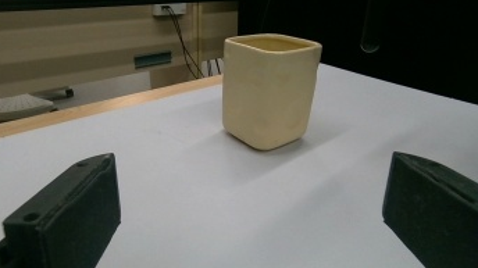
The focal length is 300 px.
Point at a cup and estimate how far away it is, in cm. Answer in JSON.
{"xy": [273, 61], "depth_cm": 27.8}
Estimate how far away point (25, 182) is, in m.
0.28
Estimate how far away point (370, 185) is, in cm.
28.6
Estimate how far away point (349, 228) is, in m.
0.24
